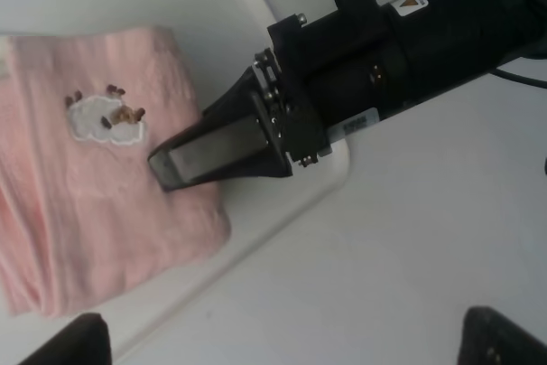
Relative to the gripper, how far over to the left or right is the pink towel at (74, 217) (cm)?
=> Around 9.1 centimeters to the left.
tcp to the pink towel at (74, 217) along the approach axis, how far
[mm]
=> 132 millimeters from the fingertips.
